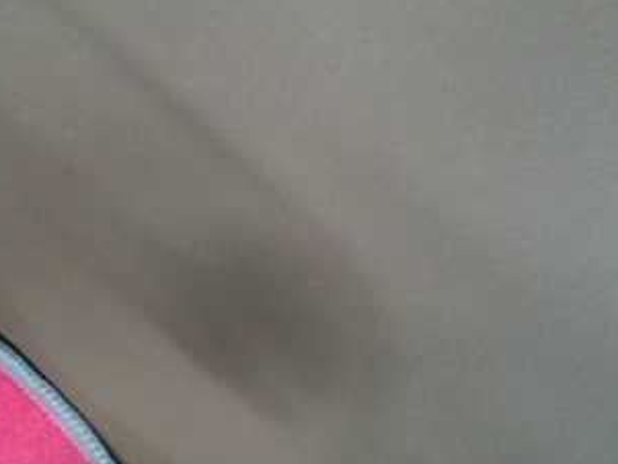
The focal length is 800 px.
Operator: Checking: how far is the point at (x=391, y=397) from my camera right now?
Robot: Close to 0.201 m.
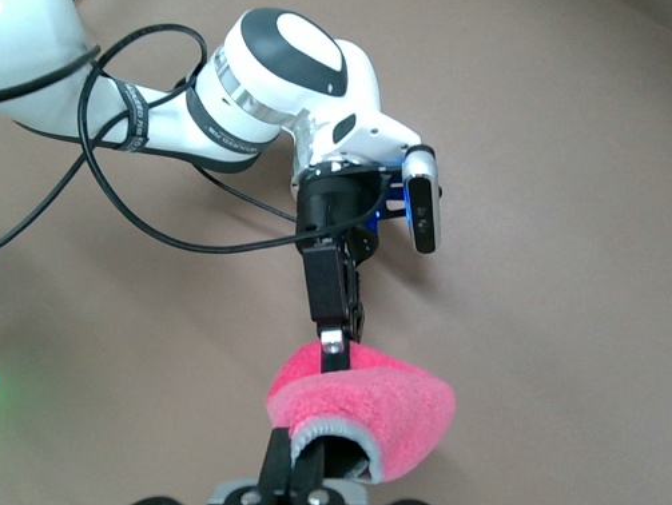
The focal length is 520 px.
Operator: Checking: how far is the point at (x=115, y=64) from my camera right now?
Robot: Close to 0.722 m.
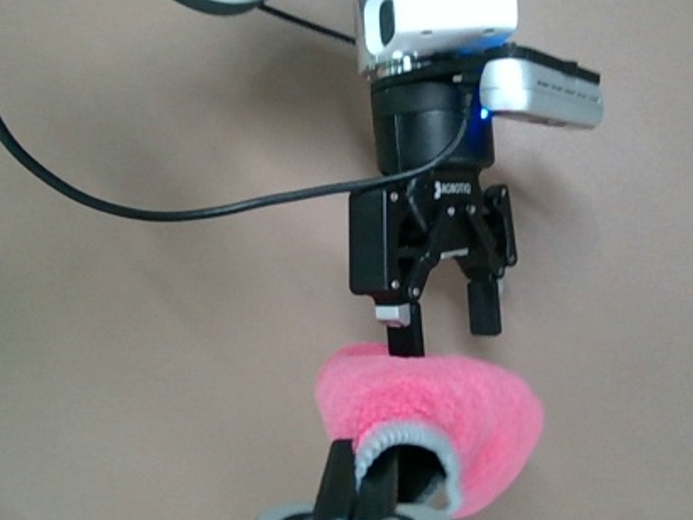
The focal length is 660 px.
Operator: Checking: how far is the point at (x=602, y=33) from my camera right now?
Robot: Close to 0.530 m.
